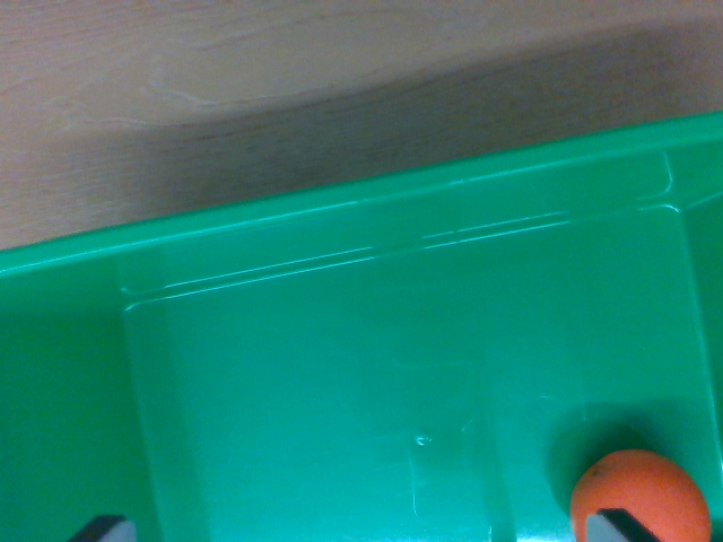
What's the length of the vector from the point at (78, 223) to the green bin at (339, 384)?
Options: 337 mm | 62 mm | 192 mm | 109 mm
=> 192 mm
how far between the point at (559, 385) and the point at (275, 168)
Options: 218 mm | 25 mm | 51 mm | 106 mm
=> 218 mm
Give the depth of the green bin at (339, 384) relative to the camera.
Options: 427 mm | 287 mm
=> 427 mm
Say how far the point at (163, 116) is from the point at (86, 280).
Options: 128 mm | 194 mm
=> 128 mm
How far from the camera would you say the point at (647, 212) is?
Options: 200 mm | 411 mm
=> 411 mm
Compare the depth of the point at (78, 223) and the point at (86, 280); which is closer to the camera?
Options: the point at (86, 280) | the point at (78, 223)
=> the point at (86, 280)
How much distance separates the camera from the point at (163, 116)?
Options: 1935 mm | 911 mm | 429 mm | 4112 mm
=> 429 mm
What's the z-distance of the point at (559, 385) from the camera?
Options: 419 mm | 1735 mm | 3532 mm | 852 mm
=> 419 mm
